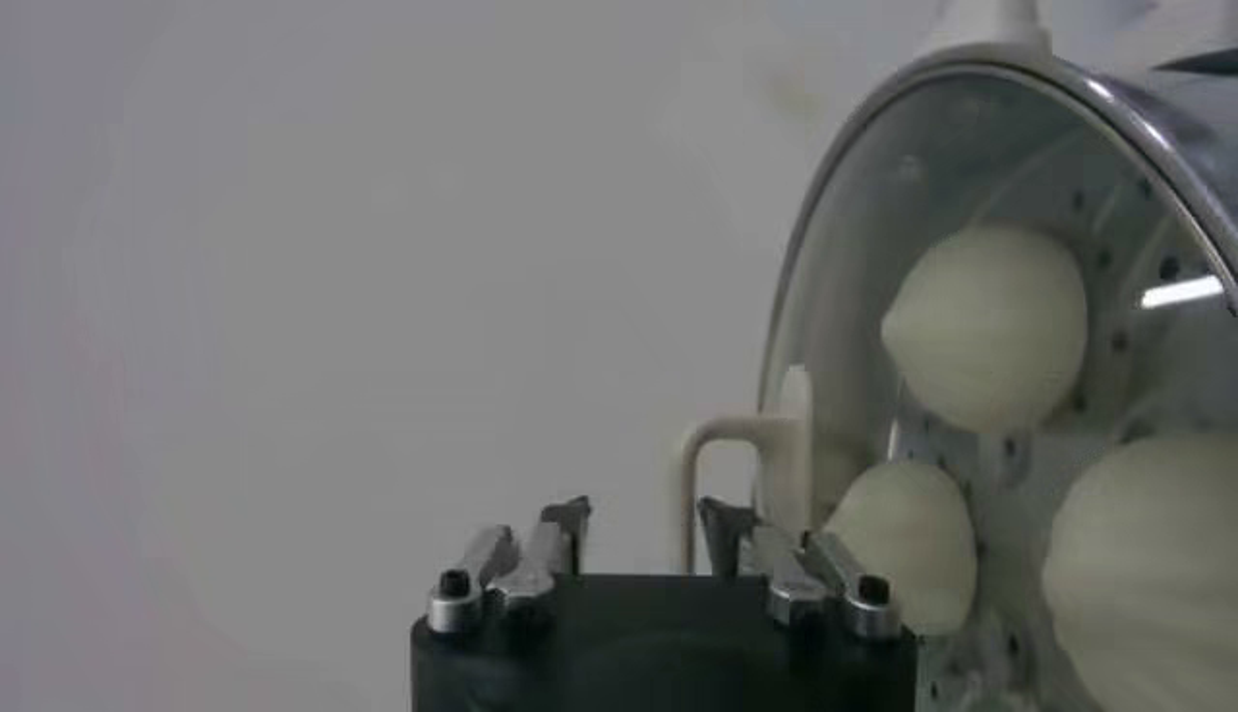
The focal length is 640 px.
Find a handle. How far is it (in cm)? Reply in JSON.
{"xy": [734, 474], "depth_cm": 52.4}
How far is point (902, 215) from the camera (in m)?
0.251
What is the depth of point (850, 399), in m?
0.311
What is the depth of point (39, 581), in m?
0.489
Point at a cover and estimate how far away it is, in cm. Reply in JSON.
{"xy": [852, 271], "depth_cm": 27.8}
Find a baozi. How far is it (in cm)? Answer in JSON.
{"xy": [989, 326], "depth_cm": 22.2}
